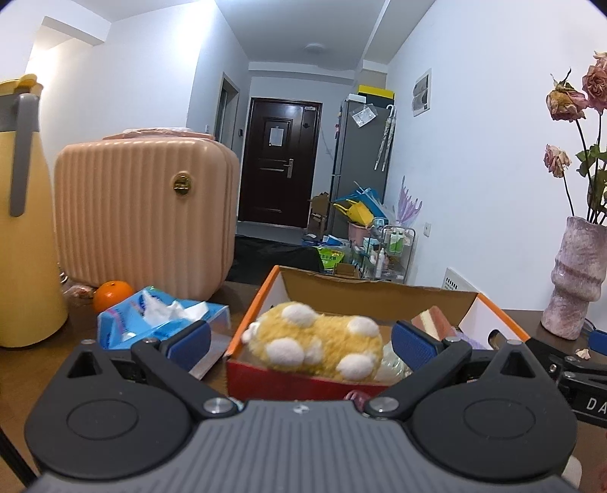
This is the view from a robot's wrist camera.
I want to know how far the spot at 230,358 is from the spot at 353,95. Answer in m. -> 3.00m
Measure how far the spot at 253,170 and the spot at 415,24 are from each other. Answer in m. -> 3.33m
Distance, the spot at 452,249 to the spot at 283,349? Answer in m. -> 1.44m
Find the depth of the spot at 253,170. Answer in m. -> 4.49m
